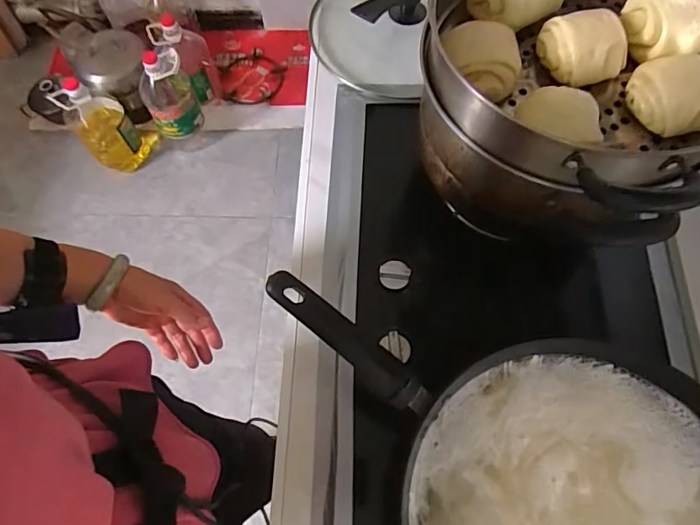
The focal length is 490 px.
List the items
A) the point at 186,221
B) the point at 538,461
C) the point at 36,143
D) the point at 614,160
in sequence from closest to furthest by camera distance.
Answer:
the point at 614,160 < the point at 538,461 < the point at 186,221 < the point at 36,143

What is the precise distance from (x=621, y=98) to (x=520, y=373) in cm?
30.2

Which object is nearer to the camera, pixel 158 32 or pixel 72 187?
pixel 158 32

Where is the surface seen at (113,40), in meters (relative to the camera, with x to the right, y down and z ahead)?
(-0.794, -0.743, 1.613)

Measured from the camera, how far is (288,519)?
546 millimetres

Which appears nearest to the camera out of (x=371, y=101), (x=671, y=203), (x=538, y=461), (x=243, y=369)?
(x=671, y=203)

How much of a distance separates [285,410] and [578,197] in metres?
0.410

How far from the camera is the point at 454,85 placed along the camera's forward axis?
1.483 feet

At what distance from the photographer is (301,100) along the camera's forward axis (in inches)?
66.47

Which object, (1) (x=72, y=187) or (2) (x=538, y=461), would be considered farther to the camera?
(1) (x=72, y=187)

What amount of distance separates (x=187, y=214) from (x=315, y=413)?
115.0 cm

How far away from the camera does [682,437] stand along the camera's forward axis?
45.8 cm

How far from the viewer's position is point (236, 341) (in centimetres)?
142.4

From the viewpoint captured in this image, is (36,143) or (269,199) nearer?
(269,199)

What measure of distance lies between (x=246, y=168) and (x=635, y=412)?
1405 mm

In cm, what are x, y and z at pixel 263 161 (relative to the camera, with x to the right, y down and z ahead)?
(-29.6, -34.4, 164.6)

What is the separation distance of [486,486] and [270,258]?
1115 mm

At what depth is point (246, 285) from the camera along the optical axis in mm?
1500

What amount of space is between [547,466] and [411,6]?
0.678 metres

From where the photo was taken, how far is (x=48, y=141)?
174.9cm

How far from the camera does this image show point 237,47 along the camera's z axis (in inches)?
72.55

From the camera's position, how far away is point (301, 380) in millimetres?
617

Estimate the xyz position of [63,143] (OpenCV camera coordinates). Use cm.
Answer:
(-103.5, -43.0, 173.0)
